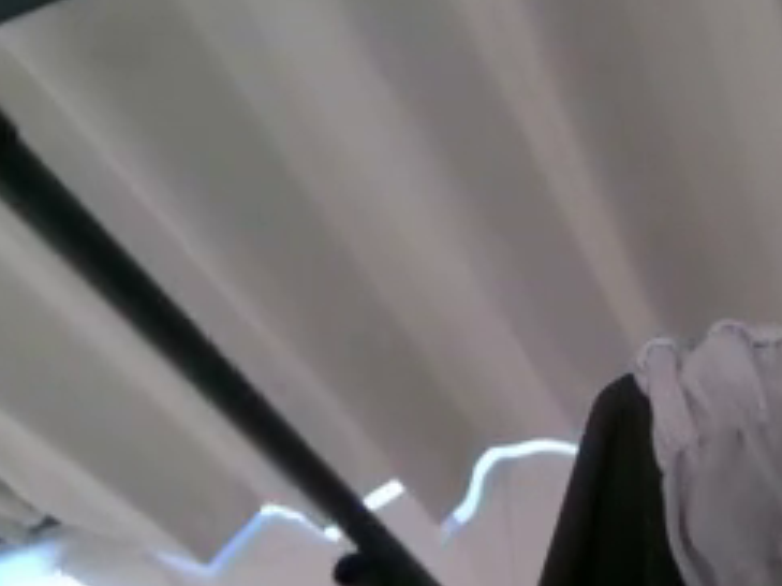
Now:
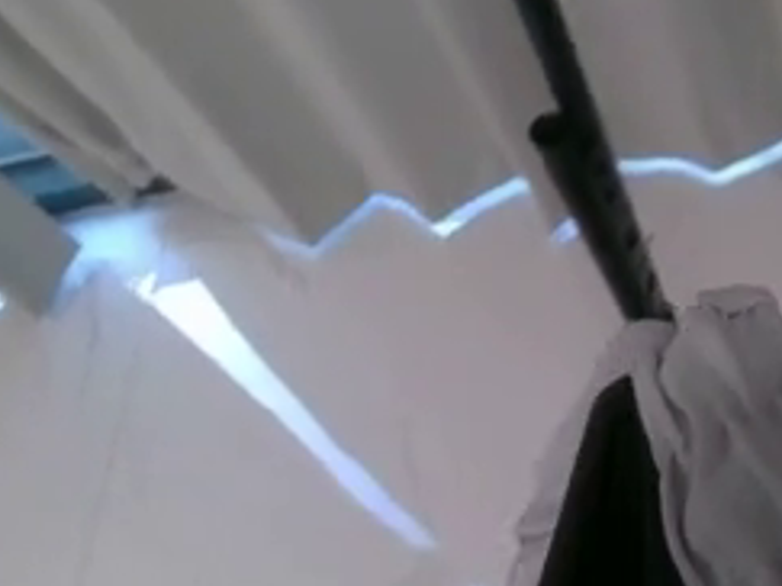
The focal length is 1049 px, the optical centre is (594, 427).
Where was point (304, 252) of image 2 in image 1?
[199, 570]
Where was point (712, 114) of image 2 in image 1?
[562, 389]
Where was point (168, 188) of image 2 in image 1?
[59, 523]
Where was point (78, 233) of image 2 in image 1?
out of view
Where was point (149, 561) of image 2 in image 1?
out of view
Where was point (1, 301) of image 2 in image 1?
out of view
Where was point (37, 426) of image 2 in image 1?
out of view
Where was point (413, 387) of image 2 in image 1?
out of view
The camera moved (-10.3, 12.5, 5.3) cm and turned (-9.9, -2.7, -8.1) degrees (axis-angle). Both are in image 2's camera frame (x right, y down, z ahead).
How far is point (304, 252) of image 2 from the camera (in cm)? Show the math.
Same point in image 1: (199, 570)
Lens distortion: small
Corrected for the turn = (199, 570) rotated by (9.9, 2.7, 8.1) degrees = (253, 335)
Shift in y = 335 - 252 = 83 px
Pixels from centre = 335 - 427 = -92 px
Depth = (focal length * move down - pixels from centre * move ahead) / shift = (1049 * 12.5 - (-92) * 5.3) / 83 = (13112.5 - (-487.6)) / 83 = 13600.1 / 83 = 163.9 cm
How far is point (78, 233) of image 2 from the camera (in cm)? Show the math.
Same point in image 1: out of view, so can't triangulate
Depth ≈ 180.3 cm
